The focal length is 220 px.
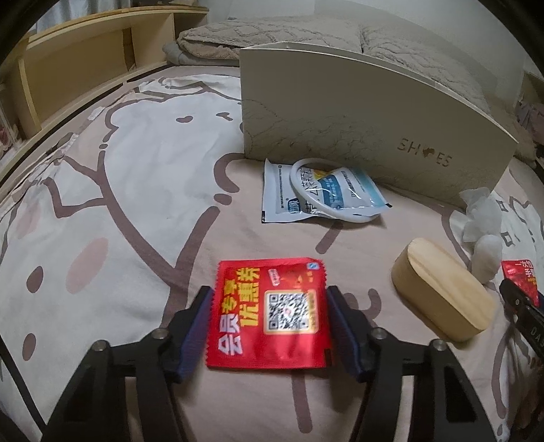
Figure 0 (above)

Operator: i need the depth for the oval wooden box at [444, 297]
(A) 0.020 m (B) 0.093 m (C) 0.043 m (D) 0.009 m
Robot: B
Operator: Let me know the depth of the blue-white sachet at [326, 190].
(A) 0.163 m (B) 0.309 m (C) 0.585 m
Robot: A
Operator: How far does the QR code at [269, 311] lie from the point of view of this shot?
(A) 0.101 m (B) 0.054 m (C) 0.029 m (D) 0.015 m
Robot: A
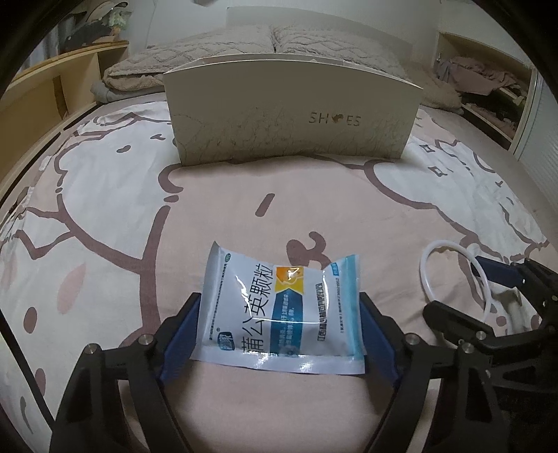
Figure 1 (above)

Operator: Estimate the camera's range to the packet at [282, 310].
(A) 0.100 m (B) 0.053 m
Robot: A
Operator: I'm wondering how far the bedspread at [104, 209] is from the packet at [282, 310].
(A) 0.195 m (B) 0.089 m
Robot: A
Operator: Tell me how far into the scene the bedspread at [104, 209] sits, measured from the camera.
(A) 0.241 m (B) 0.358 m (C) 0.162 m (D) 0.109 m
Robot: C
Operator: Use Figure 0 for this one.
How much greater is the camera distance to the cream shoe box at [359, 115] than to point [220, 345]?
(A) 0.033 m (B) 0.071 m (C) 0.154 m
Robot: B
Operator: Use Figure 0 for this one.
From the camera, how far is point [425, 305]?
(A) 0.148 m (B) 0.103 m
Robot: B
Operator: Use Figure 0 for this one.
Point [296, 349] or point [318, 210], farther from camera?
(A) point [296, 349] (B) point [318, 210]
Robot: B
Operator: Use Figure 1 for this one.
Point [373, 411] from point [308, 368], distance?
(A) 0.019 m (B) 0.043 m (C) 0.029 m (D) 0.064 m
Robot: B
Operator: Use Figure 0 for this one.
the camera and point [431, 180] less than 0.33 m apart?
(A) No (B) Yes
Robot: B
